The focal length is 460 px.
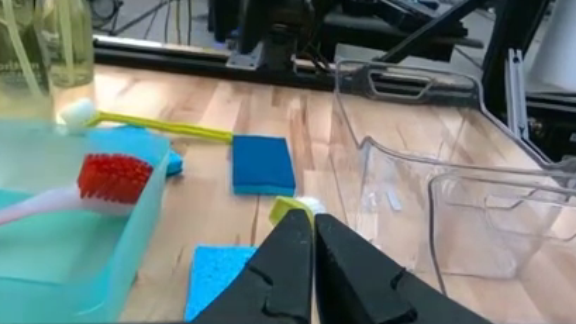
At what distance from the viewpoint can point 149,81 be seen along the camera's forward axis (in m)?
0.84

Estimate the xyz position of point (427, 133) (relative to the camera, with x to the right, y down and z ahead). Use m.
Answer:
(0.223, -0.047, 0.738)

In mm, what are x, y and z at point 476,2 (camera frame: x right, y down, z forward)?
(374, -318, 905)

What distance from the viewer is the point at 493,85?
966 mm

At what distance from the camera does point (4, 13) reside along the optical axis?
0.46m

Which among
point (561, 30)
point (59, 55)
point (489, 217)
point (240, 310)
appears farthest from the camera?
point (561, 30)

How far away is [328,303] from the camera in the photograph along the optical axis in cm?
8.7

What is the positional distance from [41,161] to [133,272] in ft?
0.55

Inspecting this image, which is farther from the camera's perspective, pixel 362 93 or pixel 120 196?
pixel 362 93

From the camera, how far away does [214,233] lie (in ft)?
1.47

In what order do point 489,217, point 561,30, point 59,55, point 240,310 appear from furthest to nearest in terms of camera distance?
point 561,30 > point 59,55 > point 489,217 > point 240,310

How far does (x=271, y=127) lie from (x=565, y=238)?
41.1cm

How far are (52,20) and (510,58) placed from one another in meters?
0.84

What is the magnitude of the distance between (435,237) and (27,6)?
0.48 meters

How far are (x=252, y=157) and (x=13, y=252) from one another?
291mm

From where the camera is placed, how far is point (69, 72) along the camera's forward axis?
69.6 cm

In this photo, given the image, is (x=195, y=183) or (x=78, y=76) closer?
(x=195, y=183)

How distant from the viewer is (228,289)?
0.07 metres

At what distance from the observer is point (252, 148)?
1.978ft

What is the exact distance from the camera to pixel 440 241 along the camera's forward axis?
41.4 cm

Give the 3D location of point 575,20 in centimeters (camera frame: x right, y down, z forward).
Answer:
(210.4, -103.9, 335.6)

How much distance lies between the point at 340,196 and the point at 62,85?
0.47 m

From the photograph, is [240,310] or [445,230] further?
[445,230]
